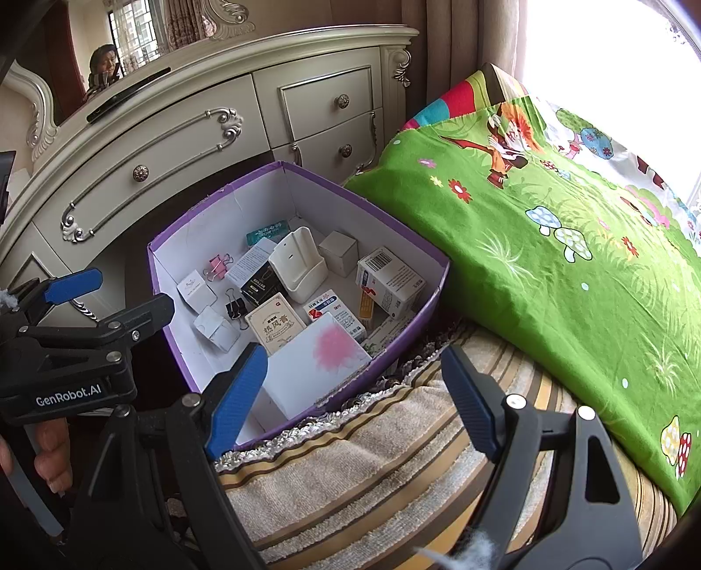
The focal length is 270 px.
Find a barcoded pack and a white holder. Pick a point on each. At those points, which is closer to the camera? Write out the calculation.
Barcoded pack: at (385, 278), depth ≈ 27.9 cm
White holder: at (295, 260), depth ≈ 32.7 cm
Depths: 27.9 < 32.7
Closer: barcoded pack
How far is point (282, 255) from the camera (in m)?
0.311
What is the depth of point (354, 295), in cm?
34.6
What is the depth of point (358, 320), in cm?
30.3
